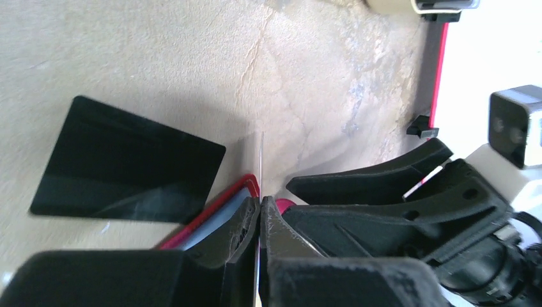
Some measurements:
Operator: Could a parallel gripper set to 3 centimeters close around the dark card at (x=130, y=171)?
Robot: no
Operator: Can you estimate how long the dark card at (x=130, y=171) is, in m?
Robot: About 0.085 meters.
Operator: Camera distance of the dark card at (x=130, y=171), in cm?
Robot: I'd say 13.5 centimeters.
